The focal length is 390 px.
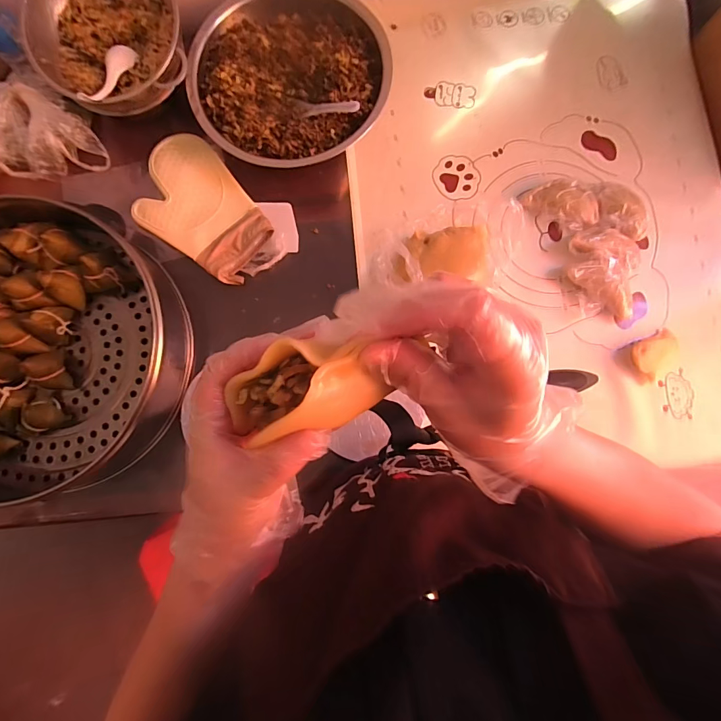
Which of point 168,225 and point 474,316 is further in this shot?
point 168,225

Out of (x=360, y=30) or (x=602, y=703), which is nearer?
(x=602, y=703)

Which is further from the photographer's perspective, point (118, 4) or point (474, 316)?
point (118, 4)

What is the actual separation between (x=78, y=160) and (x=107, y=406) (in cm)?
44.3

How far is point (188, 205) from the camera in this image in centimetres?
68.4

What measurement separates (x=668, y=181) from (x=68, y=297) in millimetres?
1078

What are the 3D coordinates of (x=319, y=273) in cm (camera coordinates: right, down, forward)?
(-7.5, -16.0, 70.7)

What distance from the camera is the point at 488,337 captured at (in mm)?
157

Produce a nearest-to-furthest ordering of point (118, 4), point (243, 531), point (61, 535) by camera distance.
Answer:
point (243, 531), point (118, 4), point (61, 535)

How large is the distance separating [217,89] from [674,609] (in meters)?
0.82

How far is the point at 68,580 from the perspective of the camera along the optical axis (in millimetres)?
1526

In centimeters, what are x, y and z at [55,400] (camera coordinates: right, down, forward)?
(-51.4, 6.7, 65.3)

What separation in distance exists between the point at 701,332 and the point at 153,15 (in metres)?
1.08

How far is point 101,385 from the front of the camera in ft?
2.17

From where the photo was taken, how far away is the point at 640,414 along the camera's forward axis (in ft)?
2.17

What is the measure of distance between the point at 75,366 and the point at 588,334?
0.90 meters

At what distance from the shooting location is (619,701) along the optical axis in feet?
0.54

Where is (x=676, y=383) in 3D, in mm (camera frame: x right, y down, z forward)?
(545, 40, 667)

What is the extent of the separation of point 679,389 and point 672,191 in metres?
0.36

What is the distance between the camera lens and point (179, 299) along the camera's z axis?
699 millimetres

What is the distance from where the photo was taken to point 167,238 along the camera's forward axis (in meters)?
0.69

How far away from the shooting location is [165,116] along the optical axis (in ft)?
2.39

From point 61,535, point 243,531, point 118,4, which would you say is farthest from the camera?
point 61,535
